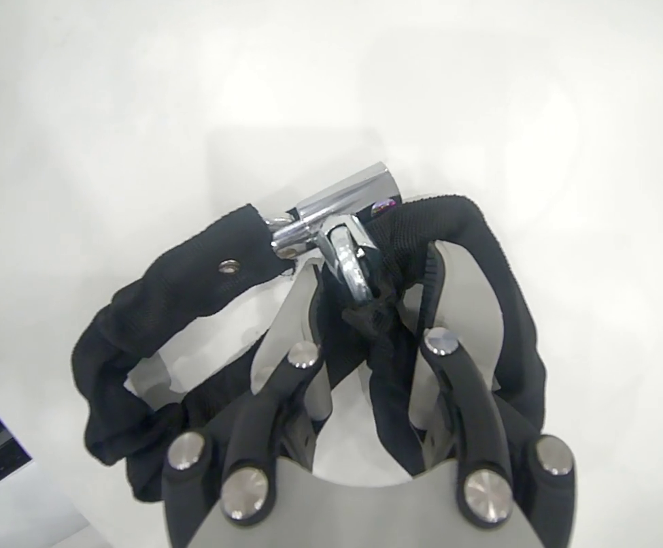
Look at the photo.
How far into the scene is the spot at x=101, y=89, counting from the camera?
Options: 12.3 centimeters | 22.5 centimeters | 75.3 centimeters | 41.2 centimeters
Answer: 12.3 centimeters
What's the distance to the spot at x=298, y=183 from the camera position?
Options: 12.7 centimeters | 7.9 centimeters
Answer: 12.7 centimeters
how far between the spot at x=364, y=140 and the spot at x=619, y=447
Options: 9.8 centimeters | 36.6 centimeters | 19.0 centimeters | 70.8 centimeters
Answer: 19.0 centimeters
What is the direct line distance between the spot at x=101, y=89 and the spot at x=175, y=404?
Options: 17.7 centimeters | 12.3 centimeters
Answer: 12.3 centimeters
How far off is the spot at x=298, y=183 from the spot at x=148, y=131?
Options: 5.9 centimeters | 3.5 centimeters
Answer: 5.9 centimeters
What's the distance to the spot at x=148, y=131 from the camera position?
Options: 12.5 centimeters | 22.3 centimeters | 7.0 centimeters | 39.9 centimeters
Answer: 12.5 centimeters
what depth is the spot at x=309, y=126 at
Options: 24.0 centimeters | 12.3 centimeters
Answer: 12.3 centimeters
